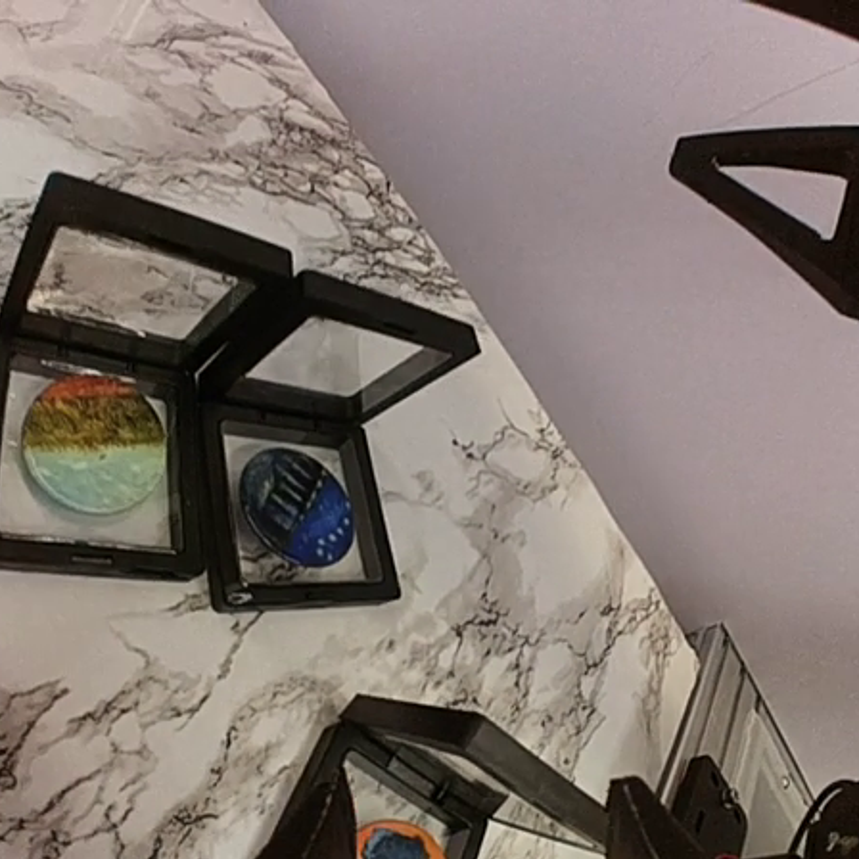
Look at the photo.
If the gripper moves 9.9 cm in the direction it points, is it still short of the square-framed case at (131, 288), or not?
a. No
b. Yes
b.
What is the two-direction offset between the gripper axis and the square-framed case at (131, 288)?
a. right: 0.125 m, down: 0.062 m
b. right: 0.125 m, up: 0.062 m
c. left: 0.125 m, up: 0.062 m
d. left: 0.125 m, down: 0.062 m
c.
